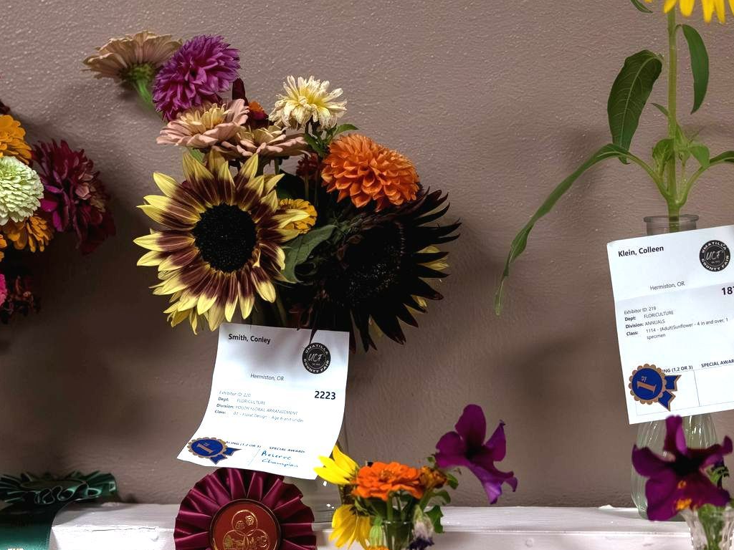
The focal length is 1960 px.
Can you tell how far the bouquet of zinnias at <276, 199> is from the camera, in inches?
58.0 in.

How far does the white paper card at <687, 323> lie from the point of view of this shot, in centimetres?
147.8 cm.

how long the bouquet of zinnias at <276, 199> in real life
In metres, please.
0.315 m.

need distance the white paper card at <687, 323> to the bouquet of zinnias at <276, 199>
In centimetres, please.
32.4 cm.

